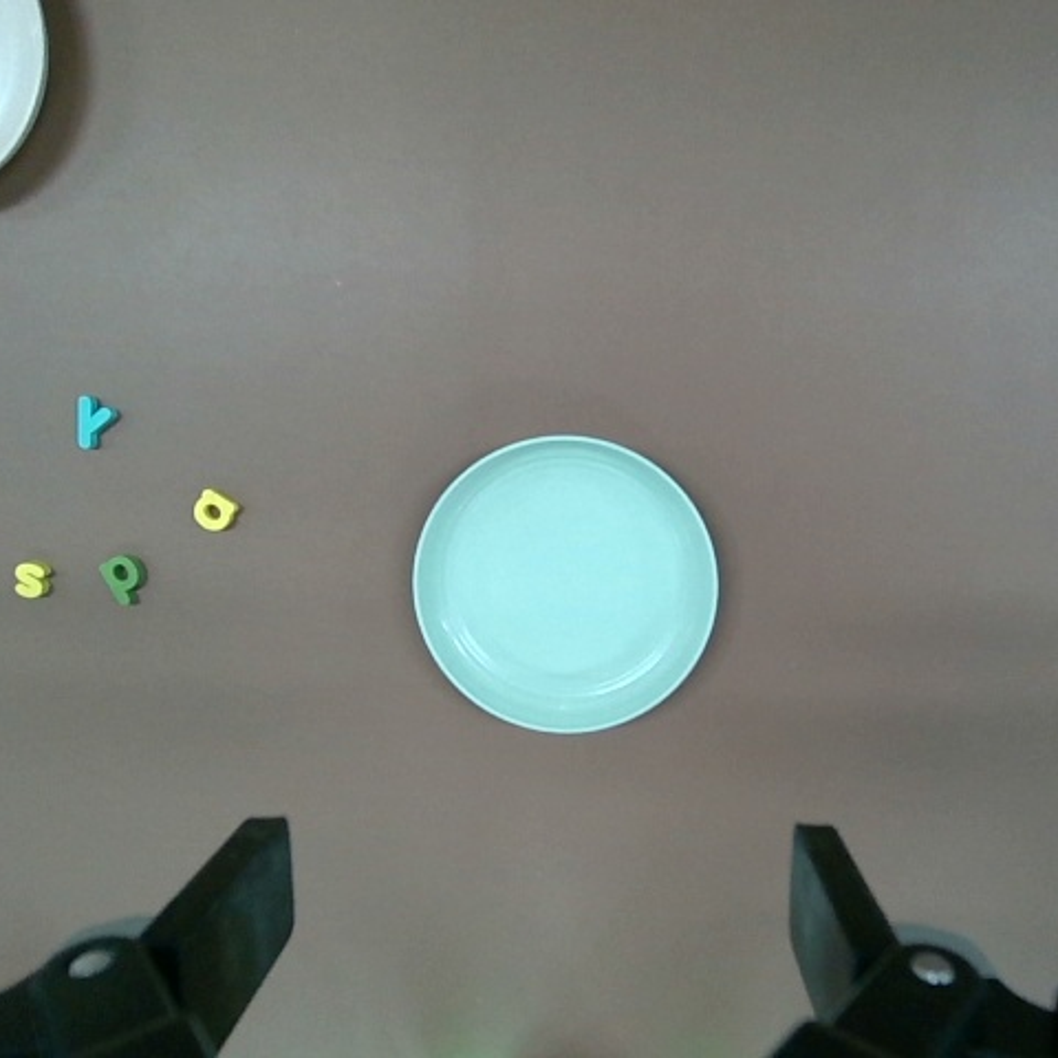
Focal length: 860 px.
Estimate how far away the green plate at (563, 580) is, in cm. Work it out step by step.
Real span ≈ 20.0 cm
Edges: (413, 584), (719, 584)
Apparent span = 719 - 413 = 306 px
Distance = focal length · real span / apparent span = 860 · 20.0 / 306 = 56.2 cm
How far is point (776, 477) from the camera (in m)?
0.562
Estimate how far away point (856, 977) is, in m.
0.113
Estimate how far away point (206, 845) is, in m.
0.621
